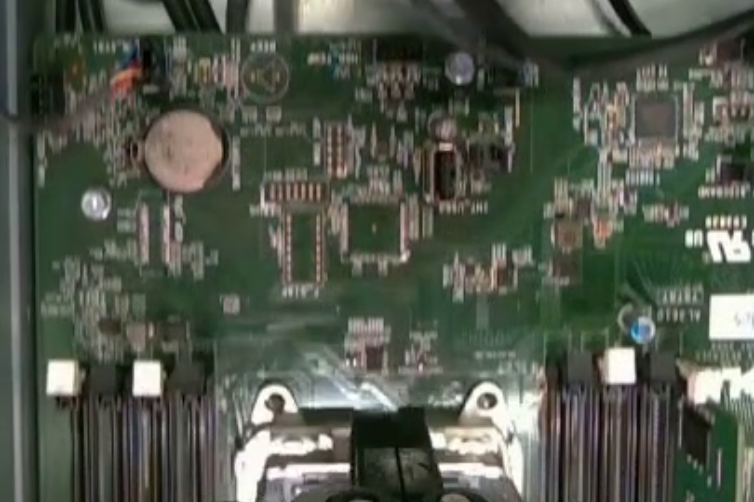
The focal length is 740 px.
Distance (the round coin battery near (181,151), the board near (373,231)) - 5 centimetres.
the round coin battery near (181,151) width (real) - 2 centimetres.
